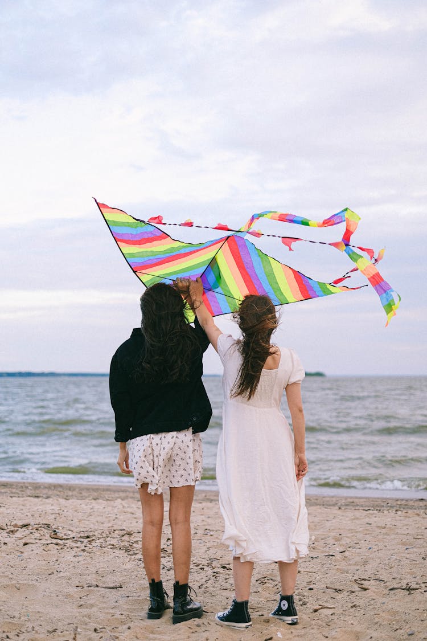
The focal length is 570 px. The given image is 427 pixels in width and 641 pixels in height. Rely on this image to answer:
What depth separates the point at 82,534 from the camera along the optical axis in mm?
5031

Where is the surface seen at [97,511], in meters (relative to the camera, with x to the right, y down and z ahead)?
(-1.26, 2.07, 6.15)

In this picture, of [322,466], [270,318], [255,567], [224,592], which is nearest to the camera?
[270,318]

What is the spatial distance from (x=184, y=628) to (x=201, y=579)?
3.35 feet

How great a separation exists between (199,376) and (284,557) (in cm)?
101

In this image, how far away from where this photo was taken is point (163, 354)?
115 inches

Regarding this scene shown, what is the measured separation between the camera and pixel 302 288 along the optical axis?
11.5ft

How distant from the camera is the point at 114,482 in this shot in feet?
30.2

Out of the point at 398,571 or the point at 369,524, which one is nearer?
the point at 398,571

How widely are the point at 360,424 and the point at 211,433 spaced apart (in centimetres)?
499

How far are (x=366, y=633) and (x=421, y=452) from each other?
10.2 metres

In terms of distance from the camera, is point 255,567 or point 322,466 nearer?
point 255,567

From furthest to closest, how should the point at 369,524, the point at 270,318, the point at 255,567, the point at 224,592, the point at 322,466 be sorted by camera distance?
the point at 322,466, the point at 369,524, the point at 255,567, the point at 224,592, the point at 270,318

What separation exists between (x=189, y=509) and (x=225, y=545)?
1899 millimetres

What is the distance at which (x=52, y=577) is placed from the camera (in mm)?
3842

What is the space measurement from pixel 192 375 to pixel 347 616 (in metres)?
1.55

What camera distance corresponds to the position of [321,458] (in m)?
11.5

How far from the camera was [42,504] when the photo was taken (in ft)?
21.3

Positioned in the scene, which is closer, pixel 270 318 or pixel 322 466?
pixel 270 318

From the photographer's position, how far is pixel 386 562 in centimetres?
411

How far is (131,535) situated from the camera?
16.7 feet

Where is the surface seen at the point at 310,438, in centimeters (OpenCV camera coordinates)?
(248, 303, 1454)

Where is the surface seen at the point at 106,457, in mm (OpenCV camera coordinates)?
(-2207, 2825, 11695)
